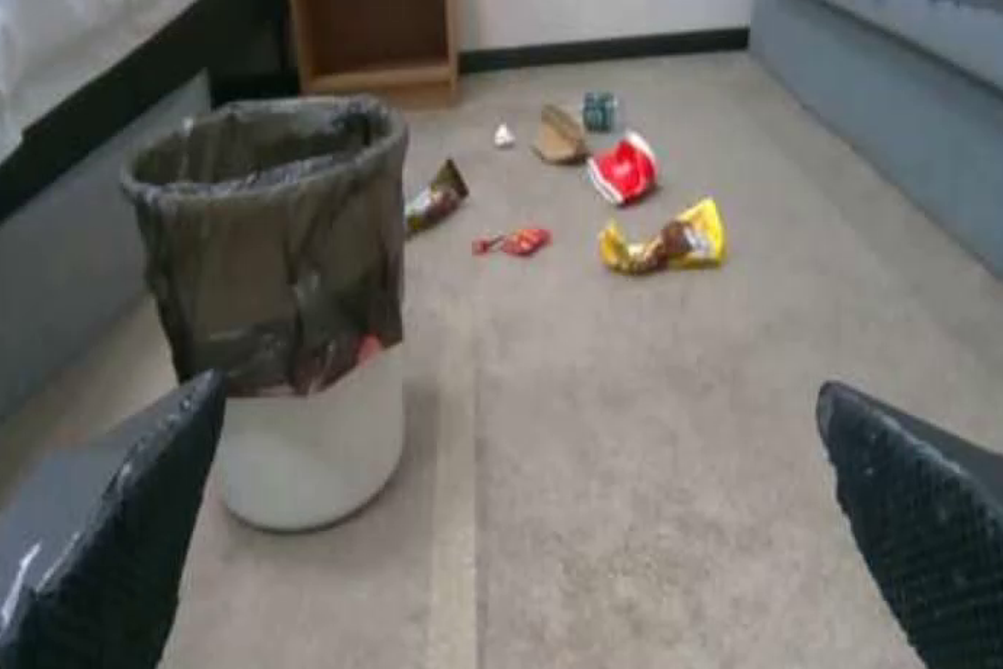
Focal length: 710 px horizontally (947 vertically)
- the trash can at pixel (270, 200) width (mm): 201
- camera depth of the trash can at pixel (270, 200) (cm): 53
